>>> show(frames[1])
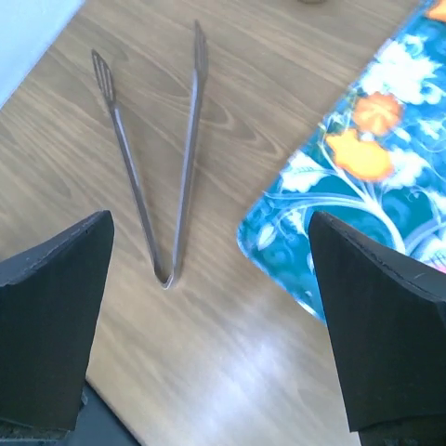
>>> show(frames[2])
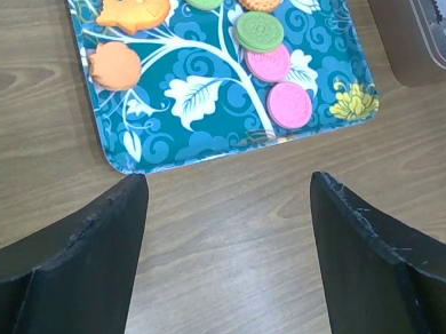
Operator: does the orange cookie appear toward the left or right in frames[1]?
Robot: Right
